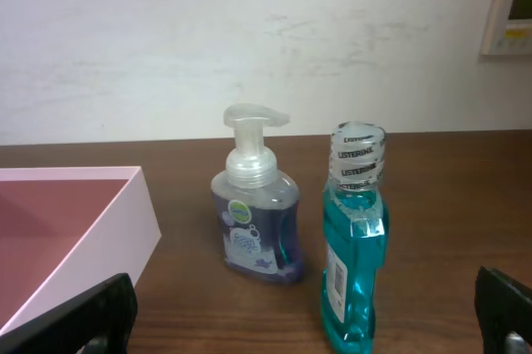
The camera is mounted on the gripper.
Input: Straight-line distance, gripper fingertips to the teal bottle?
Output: 101 mm
